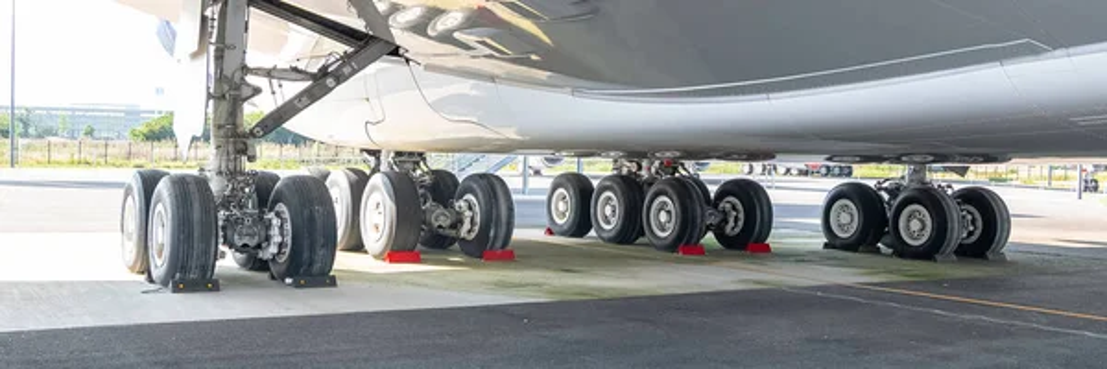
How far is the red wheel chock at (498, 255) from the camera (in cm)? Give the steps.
Edges: (482, 254), (515, 254)
Actual span ≈ 32.2 cm
Span in pixels = 515 − 482 = 33 px
Focal length ≈ 1170 px
Distance = focal length × actual span / span in pixels = 1170 × 32.2 / 33 = 1141.6 cm
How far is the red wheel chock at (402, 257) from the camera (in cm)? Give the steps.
Edges: (383, 257), (421, 257)
Actual span ≈ 36.2 cm
Span in pixels = 421 − 383 = 38 px
Distance = focal length × actual span / span in pixels = 1170 × 36.2 / 38 = 1114.6 cm
